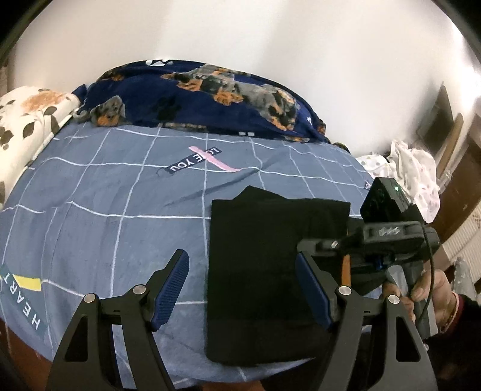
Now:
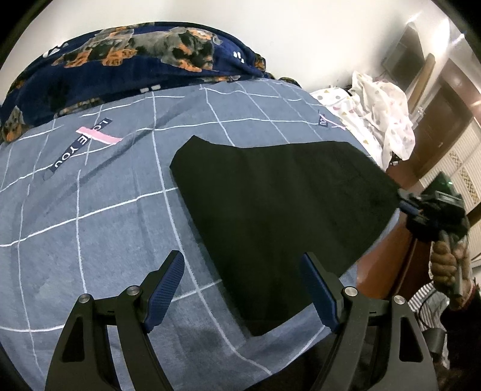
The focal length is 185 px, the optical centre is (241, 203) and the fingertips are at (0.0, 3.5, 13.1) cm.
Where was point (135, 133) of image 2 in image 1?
[249, 169]
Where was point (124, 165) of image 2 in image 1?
[242, 190]
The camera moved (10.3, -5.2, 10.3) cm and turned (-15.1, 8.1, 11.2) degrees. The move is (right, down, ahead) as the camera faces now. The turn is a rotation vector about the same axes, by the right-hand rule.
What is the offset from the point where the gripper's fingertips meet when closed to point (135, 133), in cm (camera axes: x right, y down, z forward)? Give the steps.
Same point in image 1: (249, 169)
Lens distortion: too large to triangulate
Depth by eye ~ 23.5 cm
Right of the camera ~ -16.2 cm
Down from the camera ~ -10.7 cm
From the fingertips = (right, down, depth) - fingertips = (-16.2, -10.7, 23.5) - (0.0, 3.5, 13.1) = (-16.2, -14.2, 10.4) cm
Is that point where the fingertips would close? no
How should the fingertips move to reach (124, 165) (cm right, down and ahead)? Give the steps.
Same point in image 1: (242, 190)
Lens distortion: too large to triangulate
Depth by eye ~ 21.1 cm
Right of the camera ~ -15.9 cm
Down from the camera ~ -5.2 cm
From the fingertips = (right, down, depth) - fingertips = (-15.9, -5.2, 21.1) - (0.0, 3.5, 13.1) = (-15.9, -8.7, 8.0) cm
Is that point where the fingertips would close? no
